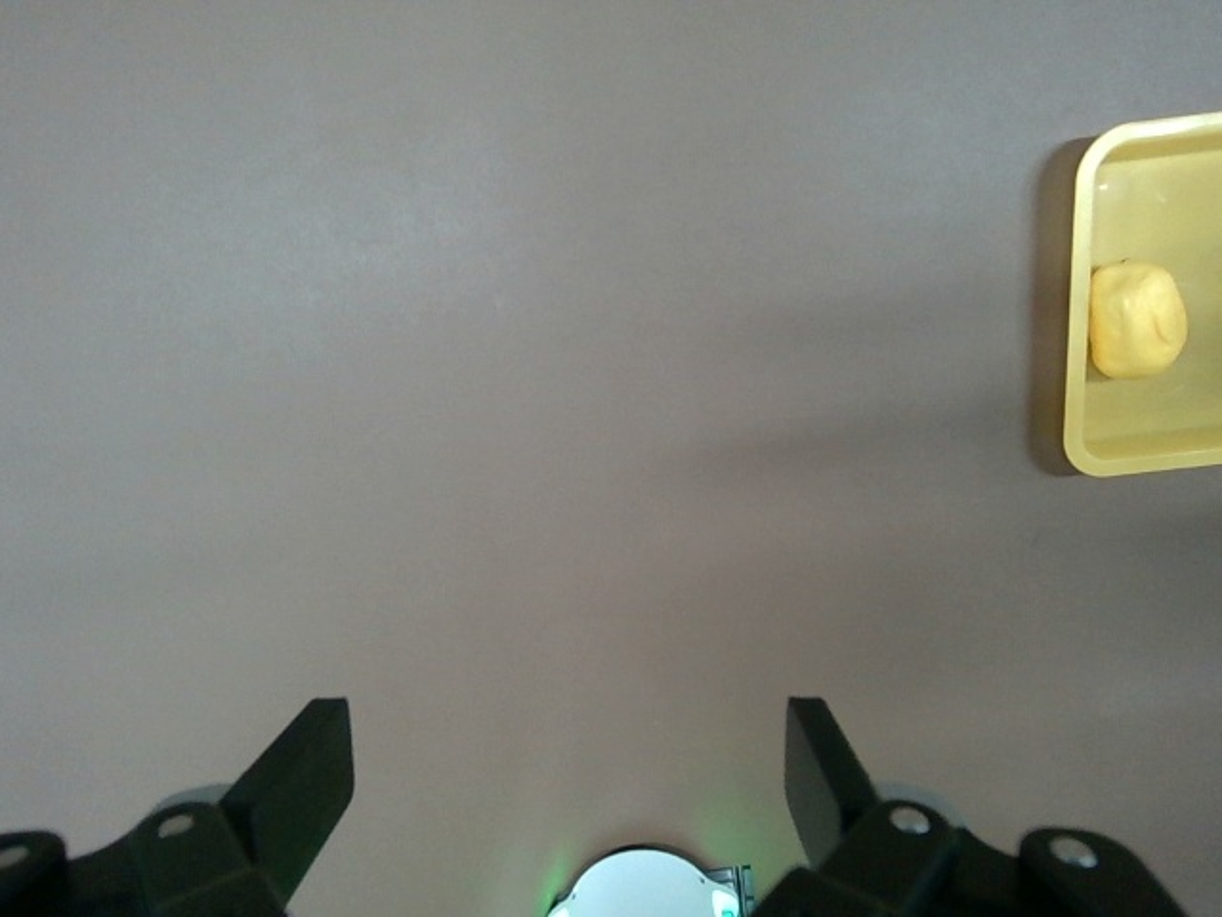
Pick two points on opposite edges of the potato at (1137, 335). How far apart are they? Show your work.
Real span ≈ 8.4 cm
Endpoints: (1137, 262), (1137, 377)
Span in pixels = 377 - 262 = 115 px
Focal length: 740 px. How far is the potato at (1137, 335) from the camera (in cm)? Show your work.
Distance = focal length × real span / span in pixels = 740 × 8.4 / 115 = 54.1 cm
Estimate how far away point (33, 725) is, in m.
0.659
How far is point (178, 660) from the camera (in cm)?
64.3
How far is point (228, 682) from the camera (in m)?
0.648
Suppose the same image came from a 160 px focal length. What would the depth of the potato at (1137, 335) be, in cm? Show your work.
Distance = focal length × real span / span in pixels = 160 × 8.4 / 115 = 11.7 cm
